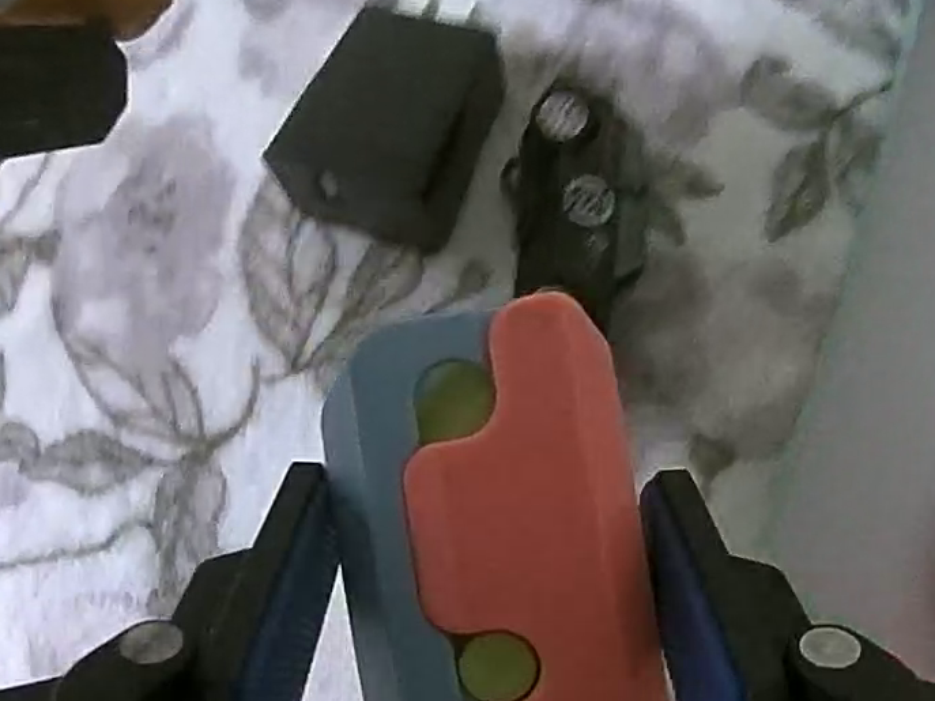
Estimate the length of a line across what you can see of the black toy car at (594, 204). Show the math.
Real span ~ 2.9 cm
Edges: (511, 202), (646, 206)
Apparent span = sqrt((646 - 511)**2 + (206 - 202)**2) = 135 px
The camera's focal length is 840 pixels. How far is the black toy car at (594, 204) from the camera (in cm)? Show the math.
Depth = focal length * real span / apparent span = 840 * 2.9 / 135 = 18.0 cm
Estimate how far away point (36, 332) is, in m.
0.209
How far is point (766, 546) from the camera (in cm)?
15.6
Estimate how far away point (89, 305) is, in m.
0.209
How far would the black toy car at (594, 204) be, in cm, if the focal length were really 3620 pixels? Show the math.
Depth = focal length * real span / apparent span = 3620 * 2.9 / 135 = 77.8 cm
